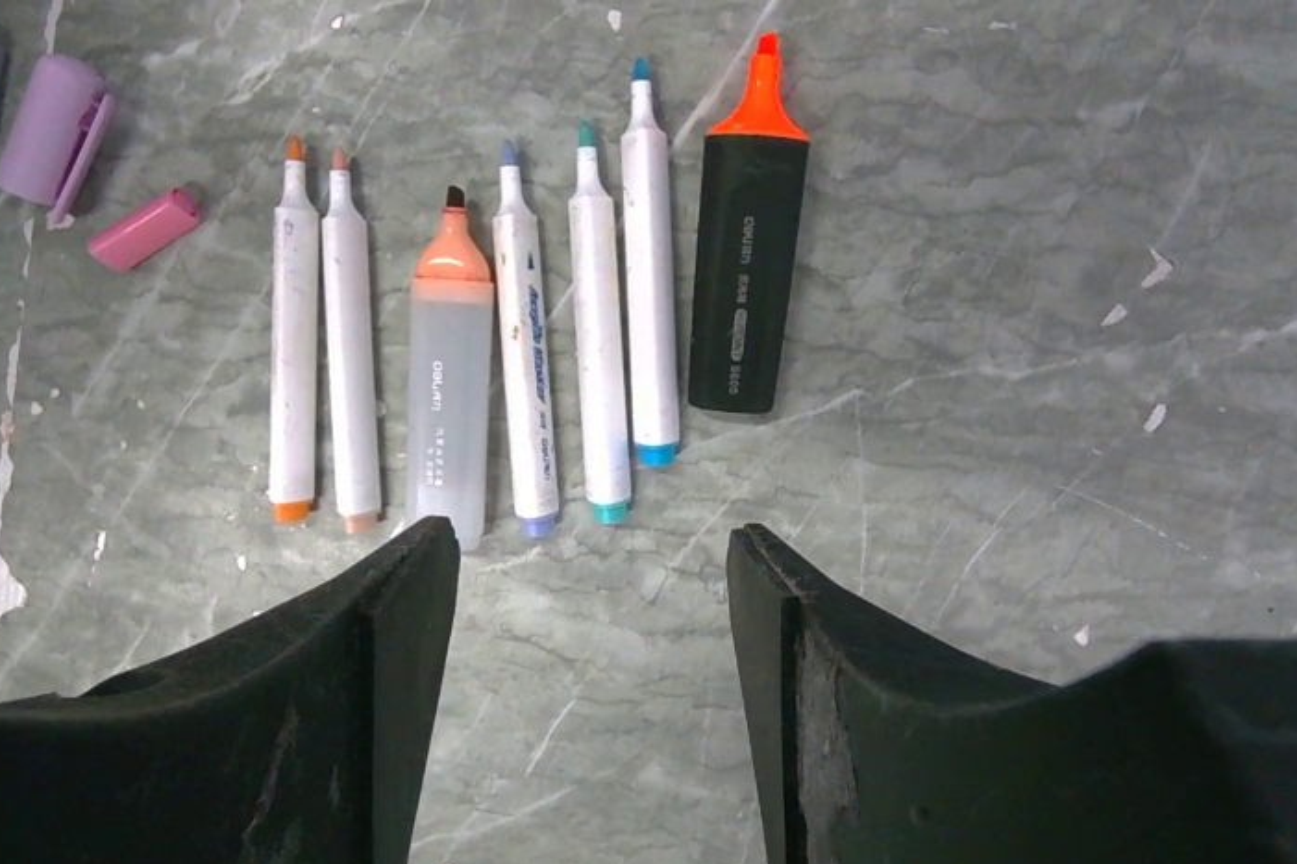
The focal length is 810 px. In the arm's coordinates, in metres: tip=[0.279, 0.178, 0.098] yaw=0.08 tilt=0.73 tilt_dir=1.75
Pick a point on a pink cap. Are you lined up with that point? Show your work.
Pink cap: pixel (165, 221)
Spot straight below the gripper: (632, 464)
Error right in the picture ≈ -0.136 m
Error up in the picture ≈ 0.071 m
Picture right, in the arm's axes = (cos(yaw), sin(yaw)) = (cos(0.08), sin(0.08)) = (0.997, 0.080)
Picture up, in the arm's axes = (-sin(yaw), cos(yaw)) = (-0.080, 0.997)
Move = error right * picture right + error up * picture up = -0.136 * (0.997, 0.080) + 0.071 * (-0.080, 0.997) = (-0.141, 0.060) m
Target = tip + move = (0.279, 0.178) + (-0.141, 0.060) = (0.138, 0.238) m
Length of the move = sqrt((-0.141)^2 + 0.060^2) = 0.153 m
Lined up (within 0.02 m)? 0.153 >= 0.02, so no
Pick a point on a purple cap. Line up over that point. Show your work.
Purple cap: pixel (67, 106)
Spot straight below the gripper: (632, 464)
Error right in the picture ≈ -0.153 m
Error up in the picture ≈ 0.101 m
Picture right, in the arm's axes = (cos(yaw), sin(yaw)) = (cos(0.08), sin(0.08)) = (0.997, 0.080)
Picture up, in the arm's axes = (-sin(yaw), cos(yaw)) = (-0.080, 0.997)
Move = error right * picture right + error up * picture up = -0.153 * (0.997, 0.080) + 0.101 * (-0.080, 0.997) = (-0.161, 0.088) m
Target = tip + move = (0.279, 0.178) + (-0.161, 0.088) = (0.118, 0.266) m
Length of the move = sqrt((-0.161)^2 + 0.088^2) = 0.183 m
Lined up to begin with (within 0.02 m)? 0.183 >= 0.02, so no
